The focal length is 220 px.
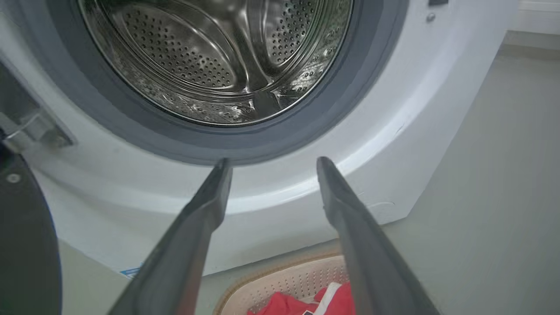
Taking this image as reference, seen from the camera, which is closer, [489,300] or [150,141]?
[150,141]

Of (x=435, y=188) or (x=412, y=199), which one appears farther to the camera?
(x=435, y=188)

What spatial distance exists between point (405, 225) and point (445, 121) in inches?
12.61

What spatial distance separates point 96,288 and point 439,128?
2.567 feet

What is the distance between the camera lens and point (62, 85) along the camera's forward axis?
0.190m

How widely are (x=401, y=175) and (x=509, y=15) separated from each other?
0.816 ft

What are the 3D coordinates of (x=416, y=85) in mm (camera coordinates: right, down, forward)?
(176, -86, 272)

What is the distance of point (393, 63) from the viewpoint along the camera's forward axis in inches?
9.90

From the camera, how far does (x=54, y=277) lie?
19.9 centimetres

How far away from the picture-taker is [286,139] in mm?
292

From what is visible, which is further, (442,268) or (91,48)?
(442,268)

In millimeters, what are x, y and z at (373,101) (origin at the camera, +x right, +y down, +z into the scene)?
(124, -66, 281)

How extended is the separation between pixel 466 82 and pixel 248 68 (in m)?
0.486

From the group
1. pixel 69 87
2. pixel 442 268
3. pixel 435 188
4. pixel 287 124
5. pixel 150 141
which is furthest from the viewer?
pixel 435 188

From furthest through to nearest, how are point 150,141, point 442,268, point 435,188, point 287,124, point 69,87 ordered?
point 435,188, point 442,268, point 287,124, point 150,141, point 69,87

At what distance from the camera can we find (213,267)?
0.452m

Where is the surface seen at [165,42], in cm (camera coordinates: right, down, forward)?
(-28.0, -27.1, 52.8)

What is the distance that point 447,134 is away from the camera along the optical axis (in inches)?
12.89

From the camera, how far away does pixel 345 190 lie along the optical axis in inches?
3.33

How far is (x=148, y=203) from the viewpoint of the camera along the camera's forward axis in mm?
293

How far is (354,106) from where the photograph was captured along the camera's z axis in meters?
0.278

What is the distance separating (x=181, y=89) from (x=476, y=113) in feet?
3.339

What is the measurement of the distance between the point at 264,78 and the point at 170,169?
1.420 ft
